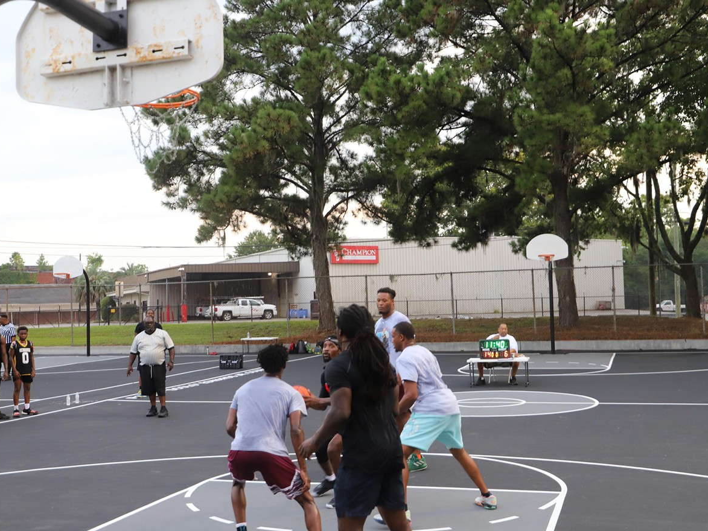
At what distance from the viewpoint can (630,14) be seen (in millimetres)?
24957

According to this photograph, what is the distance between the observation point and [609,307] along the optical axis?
166 feet

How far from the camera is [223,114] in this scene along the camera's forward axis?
1192 inches

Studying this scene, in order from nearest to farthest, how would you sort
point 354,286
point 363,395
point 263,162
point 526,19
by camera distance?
point 363,395
point 526,19
point 263,162
point 354,286

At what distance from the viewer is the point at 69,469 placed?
9694 millimetres

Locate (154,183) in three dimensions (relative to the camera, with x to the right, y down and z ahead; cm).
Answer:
(-877, -359, 3402)

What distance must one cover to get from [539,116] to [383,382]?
66.8 ft

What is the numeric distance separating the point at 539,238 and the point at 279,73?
13.0 metres

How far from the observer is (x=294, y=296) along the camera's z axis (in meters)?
57.4

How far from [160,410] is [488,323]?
71.6 ft

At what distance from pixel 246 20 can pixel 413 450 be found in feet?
89.4

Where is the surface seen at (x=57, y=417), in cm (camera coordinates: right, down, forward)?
(-557, 287, 1455)

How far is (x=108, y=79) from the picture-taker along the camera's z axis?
4008mm

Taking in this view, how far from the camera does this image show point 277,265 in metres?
58.0

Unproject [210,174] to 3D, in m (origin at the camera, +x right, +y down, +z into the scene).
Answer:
(-6.35, -4.03, 34.43)

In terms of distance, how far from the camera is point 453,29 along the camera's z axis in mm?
27012

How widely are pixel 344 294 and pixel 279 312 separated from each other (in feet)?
25.8

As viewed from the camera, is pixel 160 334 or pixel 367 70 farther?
pixel 367 70

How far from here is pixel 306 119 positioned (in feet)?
106

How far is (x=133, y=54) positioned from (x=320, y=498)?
540 centimetres

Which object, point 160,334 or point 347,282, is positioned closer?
point 160,334

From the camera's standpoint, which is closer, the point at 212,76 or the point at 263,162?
the point at 212,76

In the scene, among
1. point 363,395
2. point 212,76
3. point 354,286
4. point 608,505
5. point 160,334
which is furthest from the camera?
point 354,286
